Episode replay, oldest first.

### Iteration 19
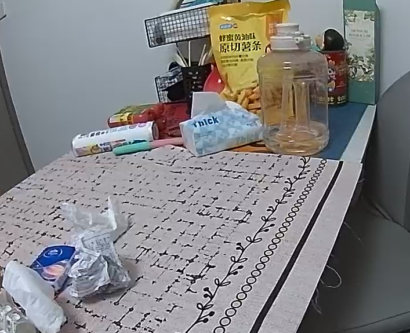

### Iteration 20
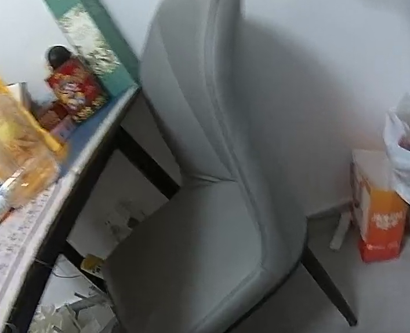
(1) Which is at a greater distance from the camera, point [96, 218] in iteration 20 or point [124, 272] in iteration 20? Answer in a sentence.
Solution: My answer is point [96, 218] in iteration 20.
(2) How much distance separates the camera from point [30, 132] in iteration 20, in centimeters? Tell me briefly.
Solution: Maybe 54.8 centimeters.

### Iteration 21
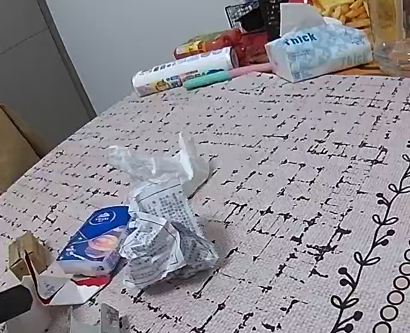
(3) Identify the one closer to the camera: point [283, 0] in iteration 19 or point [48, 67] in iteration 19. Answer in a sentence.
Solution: That's point [283, 0] in iteration 19.
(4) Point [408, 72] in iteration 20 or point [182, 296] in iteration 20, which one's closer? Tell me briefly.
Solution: Point [182, 296] in iteration 20, it seems.
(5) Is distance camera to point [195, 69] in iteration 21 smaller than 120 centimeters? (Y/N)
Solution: Y
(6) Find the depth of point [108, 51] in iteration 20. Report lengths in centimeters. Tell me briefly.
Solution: Approximately 81.5 centimeters.
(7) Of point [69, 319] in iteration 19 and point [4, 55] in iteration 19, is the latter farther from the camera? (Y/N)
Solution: Y
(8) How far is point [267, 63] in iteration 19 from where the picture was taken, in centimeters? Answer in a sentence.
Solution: The camera is 58.5 centimeters from point [267, 63] in iteration 19.
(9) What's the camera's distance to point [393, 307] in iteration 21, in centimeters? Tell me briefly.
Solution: 16.8 centimeters.
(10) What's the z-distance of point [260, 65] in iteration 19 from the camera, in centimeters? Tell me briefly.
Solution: Approximately 59.4 centimeters.
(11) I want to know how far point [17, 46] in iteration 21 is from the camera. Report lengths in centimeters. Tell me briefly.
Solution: Estimated at 163.8 centimeters.
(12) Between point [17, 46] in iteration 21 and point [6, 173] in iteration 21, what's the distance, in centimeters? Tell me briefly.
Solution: approx 126.6 centimeters
